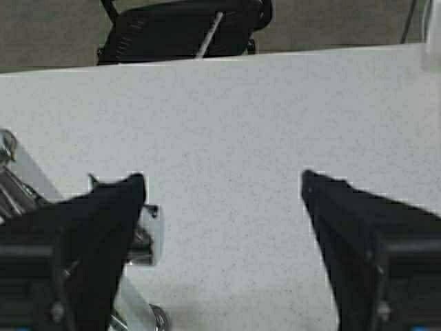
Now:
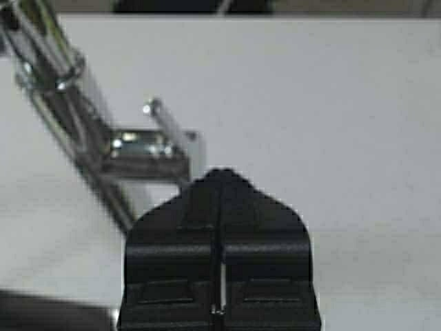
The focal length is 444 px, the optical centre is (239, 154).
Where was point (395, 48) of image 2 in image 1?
[375, 74]
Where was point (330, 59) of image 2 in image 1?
[309, 92]
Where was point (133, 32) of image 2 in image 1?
[106, 81]
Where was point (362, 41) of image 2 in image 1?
[341, 69]
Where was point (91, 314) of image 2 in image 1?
out of view
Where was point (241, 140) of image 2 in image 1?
[222, 187]
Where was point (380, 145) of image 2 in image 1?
[368, 180]
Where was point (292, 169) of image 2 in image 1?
[277, 215]
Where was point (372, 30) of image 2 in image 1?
[350, 57]
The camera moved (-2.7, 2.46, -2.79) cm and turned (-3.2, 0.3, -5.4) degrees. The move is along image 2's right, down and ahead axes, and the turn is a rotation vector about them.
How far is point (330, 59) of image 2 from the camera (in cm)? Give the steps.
Same point in image 1: (309, 92)
Lens distortion: small
With the camera's turn undone = (309, 92) rotated by (3.2, -0.3, 5.4) degrees = (314, 73)
Disparity in x = 314 - 330 = -16 px
Pixels from centre = 314 - 239 = 75 px
Depth = (focal length * move right - pixels from centre * move ahead) / disparity = (444 * (-2.7) - 75 * (-2.79)) / (-16) = (-1198.8 - (-209.25)) / (-16) = -989.55 / (-16) = 61.8 cm
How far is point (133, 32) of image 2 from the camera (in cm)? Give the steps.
Same point in image 1: (106, 81)
Lens distortion: small
With the camera's turn undone = (106, 81) rotated by (3.2, -0.3, 5.4) degrees = (111, 43)
Disparity in x = 111 - 133 = -22 px
Pixels from centre = 111 - 239 = -128 px
Depth = (focal length * move right - pixels from centre * move ahead) / disparity = (444 * (-2.7) - (-128) * (-2.79)) / (-22) = (-1198.8 - 357.12) / (-22) = -1555.92 / (-22) = 70.7 cm
